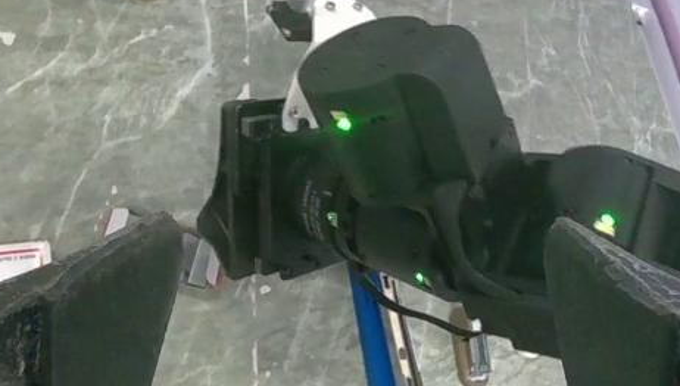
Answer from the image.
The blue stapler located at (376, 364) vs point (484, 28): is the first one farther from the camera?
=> No
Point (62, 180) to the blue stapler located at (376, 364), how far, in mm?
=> 260 mm
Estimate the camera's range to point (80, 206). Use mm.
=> 446 mm
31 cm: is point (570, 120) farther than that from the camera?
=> Yes
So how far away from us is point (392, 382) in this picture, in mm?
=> 480 mm
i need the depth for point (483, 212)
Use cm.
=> 25 cm
